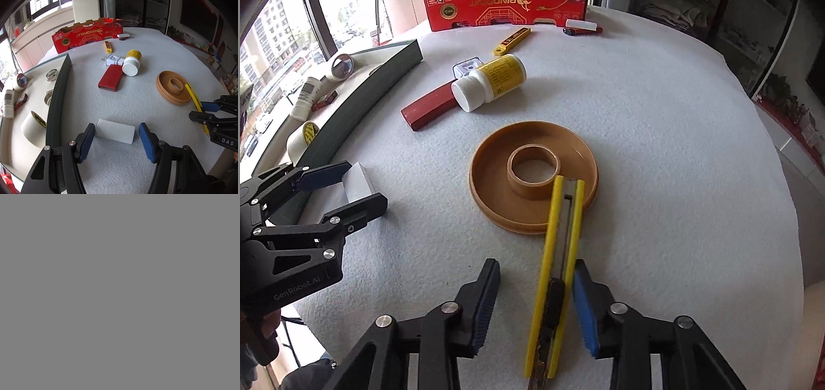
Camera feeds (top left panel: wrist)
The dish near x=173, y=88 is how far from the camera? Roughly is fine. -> Approximately 14 cm
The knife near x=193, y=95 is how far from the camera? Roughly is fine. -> Approximately 13 cm
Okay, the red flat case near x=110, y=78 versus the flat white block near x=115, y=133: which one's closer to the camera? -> The flat white block
